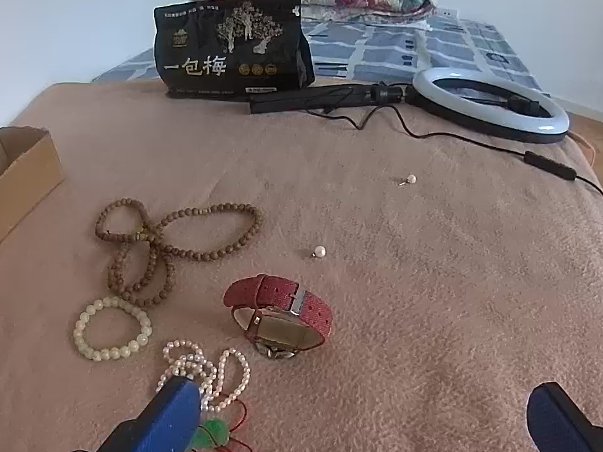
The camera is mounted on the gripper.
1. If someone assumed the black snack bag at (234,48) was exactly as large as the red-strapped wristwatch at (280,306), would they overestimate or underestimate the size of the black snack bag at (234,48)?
underestimate
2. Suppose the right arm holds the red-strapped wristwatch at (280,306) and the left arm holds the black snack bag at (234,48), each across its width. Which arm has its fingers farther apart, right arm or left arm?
left arm
